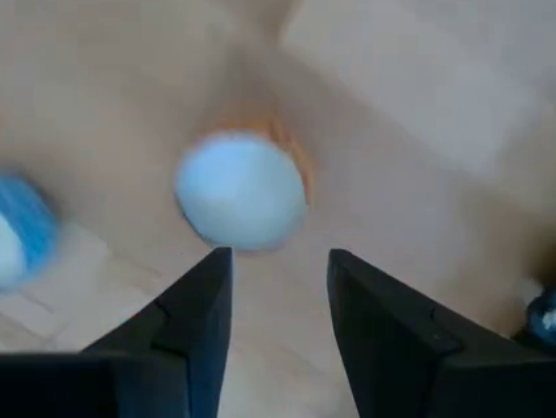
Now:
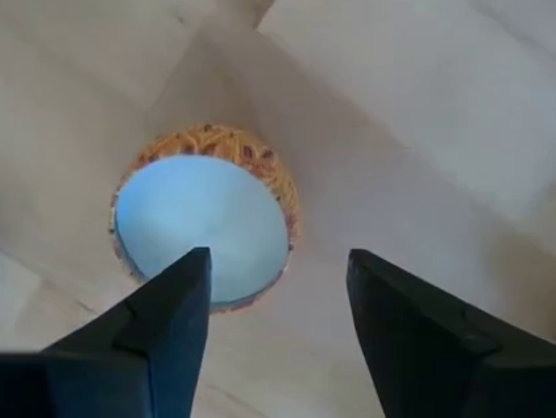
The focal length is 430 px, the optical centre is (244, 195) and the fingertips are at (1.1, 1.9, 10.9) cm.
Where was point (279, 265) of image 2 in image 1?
[300, 217]
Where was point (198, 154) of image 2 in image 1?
[239, 141]
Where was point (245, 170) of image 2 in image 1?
[273, 149]
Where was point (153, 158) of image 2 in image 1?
[206, 145]
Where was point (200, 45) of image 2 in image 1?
[233, 57]
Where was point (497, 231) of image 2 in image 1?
[467, 186]
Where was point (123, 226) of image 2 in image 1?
[183, 198]
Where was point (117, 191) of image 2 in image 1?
[177, 171]
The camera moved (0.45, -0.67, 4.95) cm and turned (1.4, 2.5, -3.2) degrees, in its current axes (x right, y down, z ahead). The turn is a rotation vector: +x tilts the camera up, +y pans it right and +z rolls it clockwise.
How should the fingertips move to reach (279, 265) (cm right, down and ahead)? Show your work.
Same point in image 1: (300, 217)
Lens distortion: small
Corrected for the turn = (300, 217) rotated by (-1.4, -2.5, 3.2) degrees = (279, 230)
Parallax in y = 230 - 265 = -35 px
Pixels from centre = 230 - 195 = 35 px
Depth = (focal length * move down - pixels from centre * move ahead) / parallax = (430 * (-0.67) - 35 * 4.95) / (-35) = (-288.1 - 173.25) / (-35) = -461.35 / (-35) = 13.2 cm
Right of the camera = (x - centre x) * depth / focal length = (279 - 244) * 13.2 / 430 = 1.1 cm
Down from the camera = (y - centre y) * depth / focal length = (265 - 195) * 13.2 / 430 = 2.1 cm
Offset = (right, down, depth) - fingertips = (1.1, 2.1, 13.2) - (1.1, 1.9, 10.9) = (0.0, 0.2, 2.3) cm
Between the fingers? no
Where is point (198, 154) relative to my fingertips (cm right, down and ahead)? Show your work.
Same point in image 1: (239, 141)
Lens distortion: small
Corrected for the turn = (239, 141) rotated by (-1.4, -2.5, 3.2) degrees = (223, 151)
Parallax in x = 223 - 198 = 25 px
Pixels from centre = 223 - 244 = -21 px
Depth = (focal length * move right - pixels from centre * move ahead) / parallax = (430 * 0.45 - (-21) * 4.95) / 25 = (193.5 - (-103.95)) / 25 = 297.45 / 25 = 11.9 cm
Right of the camera = (x - centre x) * depth / focal length = (198 - 244) * 11.9 / 430 = -1.3 cm
Down from the camera = (y - centre y) * depth / focal length = (154 - 195) * 11.9 / 430 = -1.1 cm
Offset = (right, down, depth) - fingertips = (-1.3, -1.1, 11.9) - (1.1, 1.9, 10.9) = (-2.4, -3.0, 1.0) cm
Between the fingers? no
